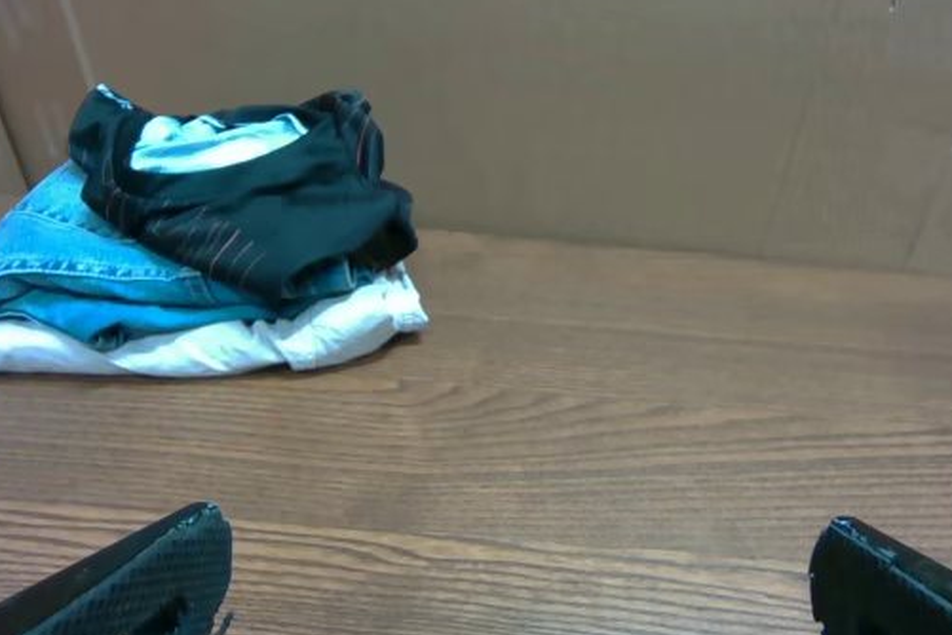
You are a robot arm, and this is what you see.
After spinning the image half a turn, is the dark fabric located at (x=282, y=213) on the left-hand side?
no
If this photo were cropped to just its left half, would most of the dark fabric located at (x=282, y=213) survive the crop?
yes
